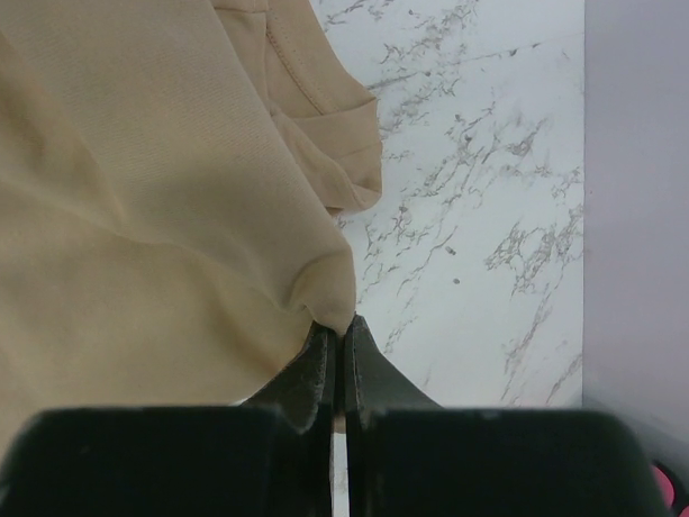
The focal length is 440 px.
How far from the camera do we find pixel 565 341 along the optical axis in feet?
1.467

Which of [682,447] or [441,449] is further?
[682,447]

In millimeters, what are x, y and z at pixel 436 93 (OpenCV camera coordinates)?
(60, -107, 287)

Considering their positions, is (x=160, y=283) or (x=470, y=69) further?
(x=470, y=69)

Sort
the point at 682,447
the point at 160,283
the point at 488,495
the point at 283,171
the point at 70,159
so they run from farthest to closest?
the point at 682,447 > the point at 160,283 > the point at 70,159 > the point at 283,171 > the point at 488,495

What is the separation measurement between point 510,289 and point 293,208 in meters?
0.305

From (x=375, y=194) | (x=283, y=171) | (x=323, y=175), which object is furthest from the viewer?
(x=375, y=194)

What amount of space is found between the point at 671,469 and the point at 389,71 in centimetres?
46.4

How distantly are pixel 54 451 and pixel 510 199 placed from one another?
0.358m

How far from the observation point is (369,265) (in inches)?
11.31

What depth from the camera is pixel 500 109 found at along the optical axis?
0.321m

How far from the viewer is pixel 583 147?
0.389 m

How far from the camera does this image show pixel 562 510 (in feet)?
0.097

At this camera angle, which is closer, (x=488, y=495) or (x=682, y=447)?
(x=488, y=495)

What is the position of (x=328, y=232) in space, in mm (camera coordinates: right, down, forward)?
(-4, -7, 121)

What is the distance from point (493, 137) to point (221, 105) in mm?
261

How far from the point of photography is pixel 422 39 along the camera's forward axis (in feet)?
0.891

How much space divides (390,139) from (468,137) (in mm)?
69

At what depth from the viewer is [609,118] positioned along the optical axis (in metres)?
0.364

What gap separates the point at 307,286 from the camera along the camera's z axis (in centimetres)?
12.1

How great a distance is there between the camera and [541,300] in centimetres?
40.5

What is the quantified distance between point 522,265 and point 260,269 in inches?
12.17

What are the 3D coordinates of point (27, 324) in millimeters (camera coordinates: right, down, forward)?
(-111, 23, 153)
